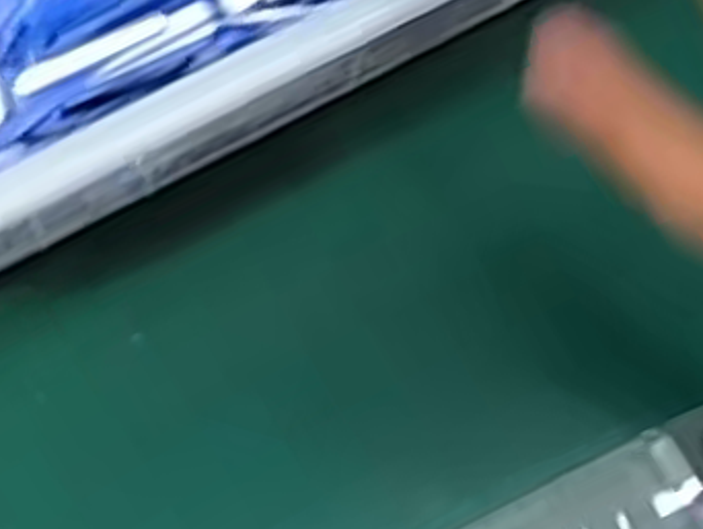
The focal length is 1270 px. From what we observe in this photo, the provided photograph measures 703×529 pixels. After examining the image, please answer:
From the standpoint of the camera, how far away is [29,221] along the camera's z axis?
15.29 inches

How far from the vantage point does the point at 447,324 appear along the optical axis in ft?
1.388

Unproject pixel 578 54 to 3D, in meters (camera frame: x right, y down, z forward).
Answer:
(0.059, -0.054, 0.333)

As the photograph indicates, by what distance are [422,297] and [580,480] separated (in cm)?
8.3

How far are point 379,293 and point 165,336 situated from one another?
0.237 ft

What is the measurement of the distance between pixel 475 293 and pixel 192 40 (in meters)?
0.124

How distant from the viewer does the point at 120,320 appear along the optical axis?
16.34 inches

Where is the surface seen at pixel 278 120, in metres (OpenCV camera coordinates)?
(-0.024, -0.048, 0.424)

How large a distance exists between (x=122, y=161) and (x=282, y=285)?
0.222 feet

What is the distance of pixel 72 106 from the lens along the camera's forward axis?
0.396 meters

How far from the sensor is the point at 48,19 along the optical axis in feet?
1.363

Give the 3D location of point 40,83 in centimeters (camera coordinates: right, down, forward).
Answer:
(-9.9, -5.7, 40.6)

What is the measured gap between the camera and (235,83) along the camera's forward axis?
0.400m

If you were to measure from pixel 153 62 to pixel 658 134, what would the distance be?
15.6 cm

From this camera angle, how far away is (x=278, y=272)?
425 mm

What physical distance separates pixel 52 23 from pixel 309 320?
0.417 feet

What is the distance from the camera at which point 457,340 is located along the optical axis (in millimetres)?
422

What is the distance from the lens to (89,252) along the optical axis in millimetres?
421
